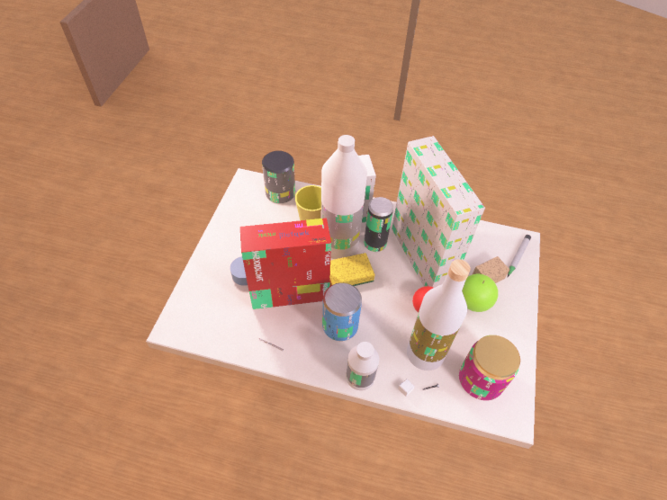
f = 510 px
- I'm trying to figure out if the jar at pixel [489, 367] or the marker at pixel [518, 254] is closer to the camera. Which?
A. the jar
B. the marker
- A
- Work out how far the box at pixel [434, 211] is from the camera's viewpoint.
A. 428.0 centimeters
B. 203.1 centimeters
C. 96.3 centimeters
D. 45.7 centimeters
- C
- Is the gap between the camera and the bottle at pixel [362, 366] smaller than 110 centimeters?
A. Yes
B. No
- A
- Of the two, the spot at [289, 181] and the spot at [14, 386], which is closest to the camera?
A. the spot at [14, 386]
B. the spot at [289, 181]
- B
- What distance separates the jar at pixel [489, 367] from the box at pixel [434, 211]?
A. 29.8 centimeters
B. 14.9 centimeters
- A
